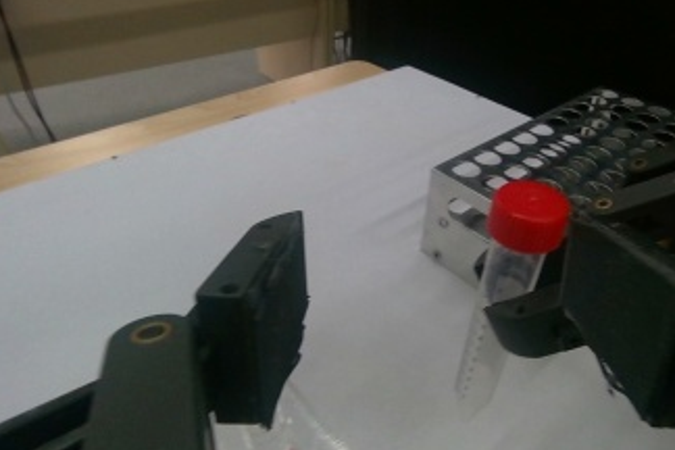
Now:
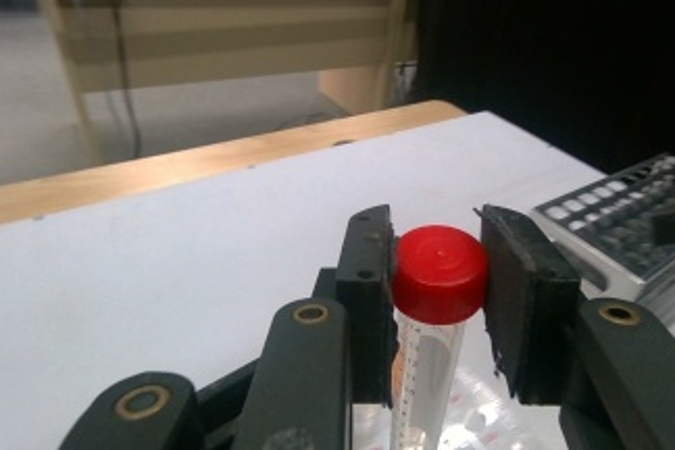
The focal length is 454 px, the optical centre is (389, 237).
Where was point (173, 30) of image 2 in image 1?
[74, 18]
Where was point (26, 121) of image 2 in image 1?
out of view
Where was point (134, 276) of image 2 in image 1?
out of view
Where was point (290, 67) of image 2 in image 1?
[216, 48]
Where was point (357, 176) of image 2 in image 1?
[246, 154]
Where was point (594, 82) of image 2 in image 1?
[534, 26]
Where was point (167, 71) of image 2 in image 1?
[76, 66]
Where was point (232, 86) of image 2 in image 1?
[164, 77]
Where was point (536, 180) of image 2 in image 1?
[462, 135]
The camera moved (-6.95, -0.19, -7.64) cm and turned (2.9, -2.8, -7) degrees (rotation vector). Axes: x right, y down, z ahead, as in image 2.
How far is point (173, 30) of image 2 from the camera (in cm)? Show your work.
In image 1: (74, 18)
Lens distortion: small
With the camera's turn undone = (74, 18) rotated by (-2.9, 2.8, 7) degrees = (138, 19)
Disparity in x = 138 - 173 = -35 px
Pixels from centre = 138 - 389 = -251 px
Depth = (focal length * move right - pixels from centre * move ahead) / disparity = (454 * (-6.95) - (-251) * (-7.64)) / (-35) = (-3155.3 - 1917.64) / (-35) = -5072.94 / (-35) = 144.9 cm
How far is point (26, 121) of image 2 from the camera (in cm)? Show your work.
In image 1: out of view, so can't triangulate
Depth ~ 189.6 cm
